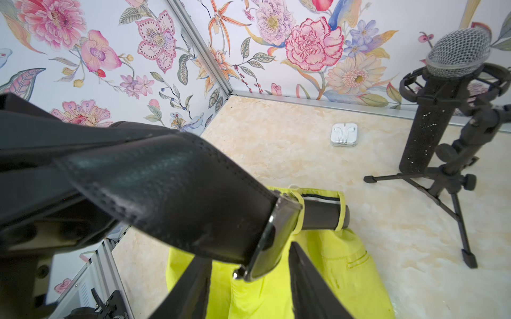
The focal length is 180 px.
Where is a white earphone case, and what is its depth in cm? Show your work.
Location: (344, 134)
Edge pixels: (343, 146), (344, 123)
Apparent size = √((344 - 343)² + (146 - 123)²) = 23 px
Physical size ≈ 5.9 cm
Depth = focal length × physical size / apparent size = 180 × 5.9 / 23 = 46.2 cm
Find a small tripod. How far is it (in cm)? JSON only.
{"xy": [452, 180], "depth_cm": 24.8}
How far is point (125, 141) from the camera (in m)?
0.073
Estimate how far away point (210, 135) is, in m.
0.712
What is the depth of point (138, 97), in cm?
61.8
